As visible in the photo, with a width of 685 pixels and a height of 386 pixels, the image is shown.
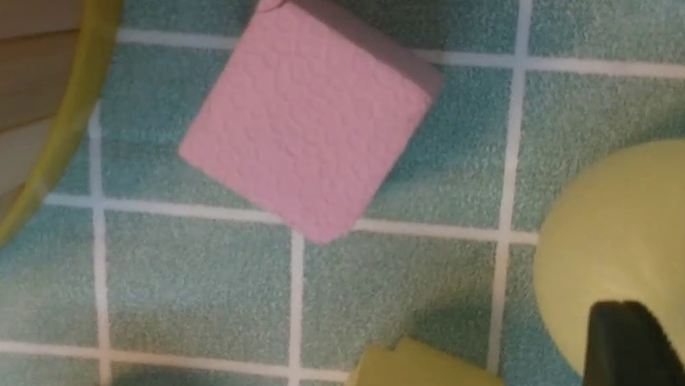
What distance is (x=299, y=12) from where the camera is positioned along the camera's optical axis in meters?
0.136

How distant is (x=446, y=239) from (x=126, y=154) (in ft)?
0.257

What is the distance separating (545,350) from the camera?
0.589 feet

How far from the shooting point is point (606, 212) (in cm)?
14.0

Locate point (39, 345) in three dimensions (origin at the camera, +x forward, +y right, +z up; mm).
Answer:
(205, -78, -39)

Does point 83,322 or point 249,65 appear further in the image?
point 83,322

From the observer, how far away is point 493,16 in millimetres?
161

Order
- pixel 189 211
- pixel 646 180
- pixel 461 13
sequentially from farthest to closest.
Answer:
pixel 189 211
pixel 461 13
pixel 646 180

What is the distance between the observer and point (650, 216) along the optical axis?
135mm

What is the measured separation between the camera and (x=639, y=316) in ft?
0.330

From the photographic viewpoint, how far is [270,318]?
7.51 inches

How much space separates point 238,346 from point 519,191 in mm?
80

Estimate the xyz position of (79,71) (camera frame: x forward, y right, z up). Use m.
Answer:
(0.167, -0.056, 0.026)

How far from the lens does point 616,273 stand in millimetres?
136

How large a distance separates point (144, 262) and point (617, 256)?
0.372ft

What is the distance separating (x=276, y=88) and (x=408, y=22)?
0.137ft

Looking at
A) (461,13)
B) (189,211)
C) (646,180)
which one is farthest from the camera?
(189,211)

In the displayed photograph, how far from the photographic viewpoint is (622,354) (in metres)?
0.091

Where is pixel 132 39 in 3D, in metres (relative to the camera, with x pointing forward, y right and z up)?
(0.178, -0.048, 0.035)

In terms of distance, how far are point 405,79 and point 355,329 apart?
2.94 inches

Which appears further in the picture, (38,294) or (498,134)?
(38,294)

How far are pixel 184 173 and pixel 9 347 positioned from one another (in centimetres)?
6.9
